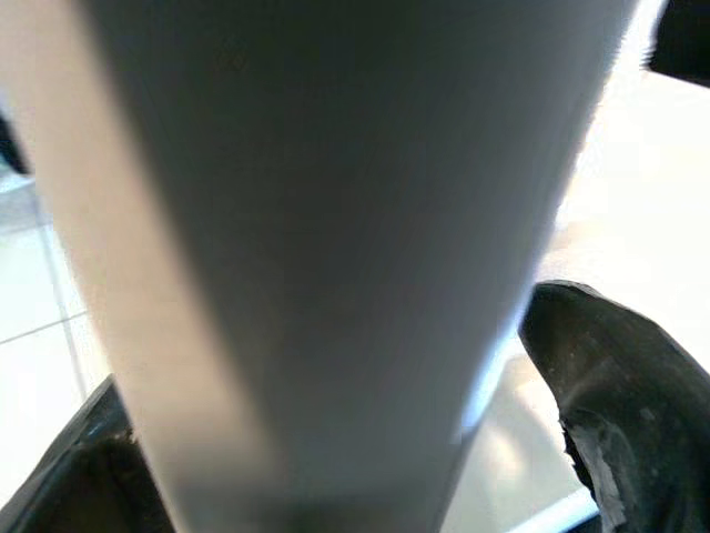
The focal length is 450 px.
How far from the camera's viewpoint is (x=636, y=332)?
68 millimetres

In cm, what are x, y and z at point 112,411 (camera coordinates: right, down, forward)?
(-3.6, 2.3, 6.6)

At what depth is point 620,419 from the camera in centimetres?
6.3

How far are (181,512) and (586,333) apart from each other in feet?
0.233

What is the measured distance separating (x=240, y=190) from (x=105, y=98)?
3.7cm

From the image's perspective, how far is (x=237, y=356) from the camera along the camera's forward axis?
0.060 meters

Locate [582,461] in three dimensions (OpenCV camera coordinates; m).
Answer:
(0.037, 0.032, 0.071)

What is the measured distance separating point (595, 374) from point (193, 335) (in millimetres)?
61

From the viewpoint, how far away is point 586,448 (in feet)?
0.224

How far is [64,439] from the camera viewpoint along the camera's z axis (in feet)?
0.209

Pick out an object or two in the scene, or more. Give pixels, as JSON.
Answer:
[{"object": "leg", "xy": [332, 221]}]

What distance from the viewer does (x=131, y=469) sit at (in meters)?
0.066

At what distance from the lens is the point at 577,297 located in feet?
0.250

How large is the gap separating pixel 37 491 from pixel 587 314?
8.3cm

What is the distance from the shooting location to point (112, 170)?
0.060 m
